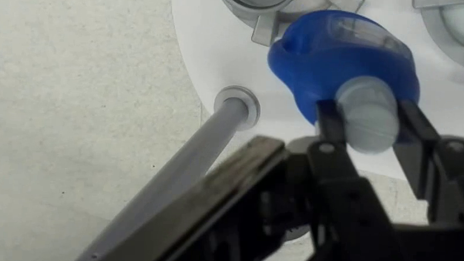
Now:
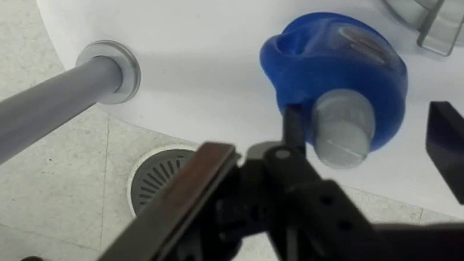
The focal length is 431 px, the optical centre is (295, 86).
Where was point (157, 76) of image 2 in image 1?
[272, 110]
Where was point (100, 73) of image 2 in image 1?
[233, 111]
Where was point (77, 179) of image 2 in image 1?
hidden
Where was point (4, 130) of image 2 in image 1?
[199, 161]
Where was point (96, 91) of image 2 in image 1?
[236, 126]
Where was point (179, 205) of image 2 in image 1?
on the gripper
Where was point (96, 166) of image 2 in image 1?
hidden
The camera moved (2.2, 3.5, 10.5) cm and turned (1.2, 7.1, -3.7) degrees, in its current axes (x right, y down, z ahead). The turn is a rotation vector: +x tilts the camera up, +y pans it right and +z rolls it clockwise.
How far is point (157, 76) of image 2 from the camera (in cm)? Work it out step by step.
Same point in image 1: (272, 110)
Lens distortion: small
With the camera's turn undone = (272, 110) rotated by (-1.2, -7.1, 3.7) degrees = (216, 116)
Shift in x = 216 - 157 = 59 px
Pixels from centre = 216 - 295 = -79 px
Depth = (focal length * move right - pixels from centre * move ahead) / shift = (431 * 2.2 - (-79) * 10.5) / 59 = (948.2 - (-829.5)) / 59 = 1777.7 / 59 = 30.1 cm
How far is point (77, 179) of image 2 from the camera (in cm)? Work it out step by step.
Same point in image 1: hidden, so can't triangulate
Depth ≈ 92.3 cm
